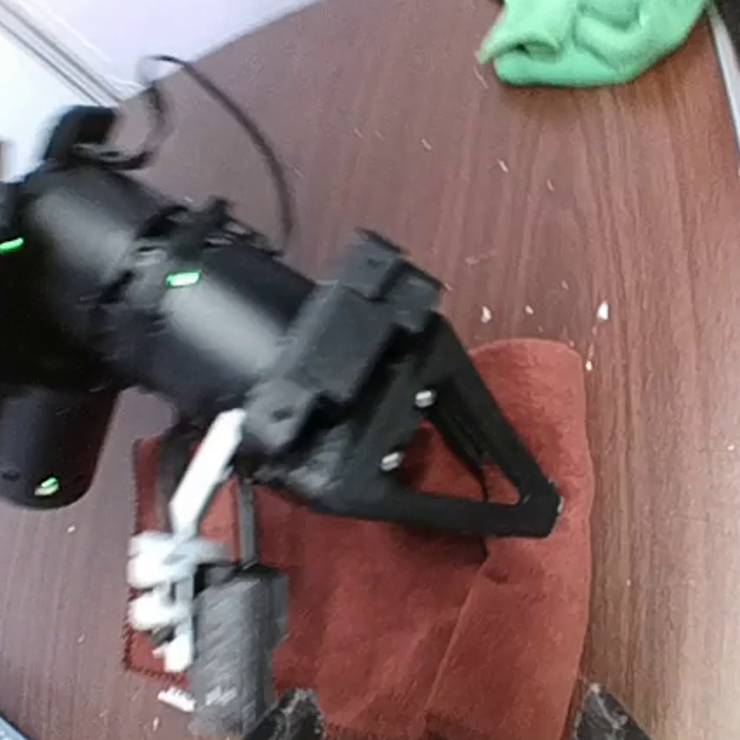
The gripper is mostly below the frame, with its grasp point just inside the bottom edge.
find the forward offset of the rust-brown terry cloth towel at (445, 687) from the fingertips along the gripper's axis The rust-brown terry cloth towel at (445, 687) lies ahead of the gripper tips, along the gripper axis, by 66 millimeters.
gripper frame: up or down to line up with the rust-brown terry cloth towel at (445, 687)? To aim directly at the rust-brown terry cloth towel at (445, 687), the end effector must shift, in its own frame, down.
